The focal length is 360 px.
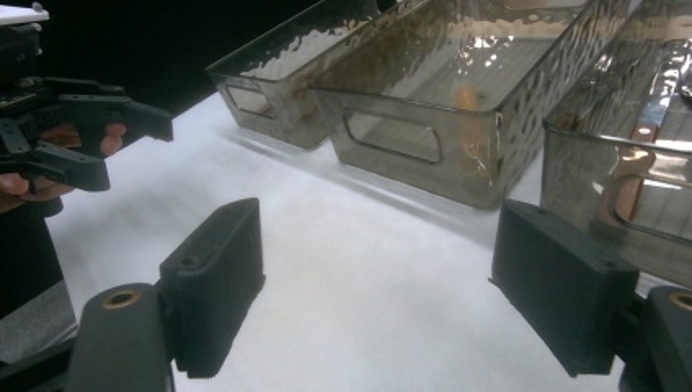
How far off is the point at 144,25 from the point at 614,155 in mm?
699

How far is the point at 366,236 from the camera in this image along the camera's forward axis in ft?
0.820

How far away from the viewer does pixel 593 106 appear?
0.208 metres

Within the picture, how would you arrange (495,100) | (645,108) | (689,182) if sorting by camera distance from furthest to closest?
1. (495,100)
2. (645,108)
3. (689,182)

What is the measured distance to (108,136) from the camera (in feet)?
0.976

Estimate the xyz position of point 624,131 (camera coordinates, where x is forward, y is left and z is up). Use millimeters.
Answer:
(248, -196, 45)

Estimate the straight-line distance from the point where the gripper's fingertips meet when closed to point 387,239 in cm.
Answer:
13.4

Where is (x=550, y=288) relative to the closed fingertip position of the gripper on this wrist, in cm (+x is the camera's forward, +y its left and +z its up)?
(-3.6, -3.6, -1.3)

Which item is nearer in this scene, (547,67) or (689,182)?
(689,182)

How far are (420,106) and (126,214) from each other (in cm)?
31.8

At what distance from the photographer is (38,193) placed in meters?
0.285

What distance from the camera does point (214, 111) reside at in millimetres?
498

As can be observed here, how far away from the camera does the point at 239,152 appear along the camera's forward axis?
0.393m

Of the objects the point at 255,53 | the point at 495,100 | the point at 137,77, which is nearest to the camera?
the point at 495,100

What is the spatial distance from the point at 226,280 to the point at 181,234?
27.0cm

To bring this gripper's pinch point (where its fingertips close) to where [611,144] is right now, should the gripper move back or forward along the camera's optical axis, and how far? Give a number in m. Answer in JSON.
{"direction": "forward", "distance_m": 0.033}

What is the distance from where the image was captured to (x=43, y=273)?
47.12 inches

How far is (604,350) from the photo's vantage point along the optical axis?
0.069 metres

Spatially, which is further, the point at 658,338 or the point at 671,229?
the point at 671,229

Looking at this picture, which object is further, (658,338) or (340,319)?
(340,319)

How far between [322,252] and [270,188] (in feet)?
0.337

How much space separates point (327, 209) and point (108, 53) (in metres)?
0.554

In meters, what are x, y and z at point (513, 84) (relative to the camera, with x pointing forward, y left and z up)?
(0.334, -0.158, 0.106)

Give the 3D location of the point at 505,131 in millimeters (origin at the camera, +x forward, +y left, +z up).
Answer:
(198, -89, 36)

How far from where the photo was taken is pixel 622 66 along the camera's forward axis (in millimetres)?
227

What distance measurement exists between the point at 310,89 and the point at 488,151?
14.2 centimetres

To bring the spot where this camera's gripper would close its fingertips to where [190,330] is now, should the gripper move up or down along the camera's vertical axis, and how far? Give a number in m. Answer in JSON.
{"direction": "down", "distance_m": 0.018}
